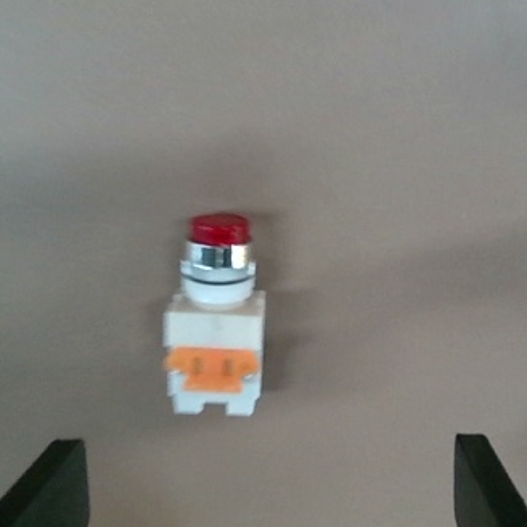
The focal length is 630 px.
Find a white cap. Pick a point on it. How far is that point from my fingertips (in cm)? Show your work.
Where the fingertips would meet: at (274, 451), depth ≈ 16.4 cm
White cap: at (217, 293), depth ≈ 24.2 cm
Forward = object depth - fingertip depth = 24.2 - 16.4 = 7.8 cm
Right of the fingertips ≈ -2.7 cm
Down from the fingertips ≈ -3.2 cm
Straight-line distance = √(forward² + right² + down²) = √(7.8² + (-2.7)² + (-3.2)²) = 8.9 cm
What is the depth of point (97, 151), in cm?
24.9
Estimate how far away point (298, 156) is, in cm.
25.2
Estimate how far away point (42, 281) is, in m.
0.262
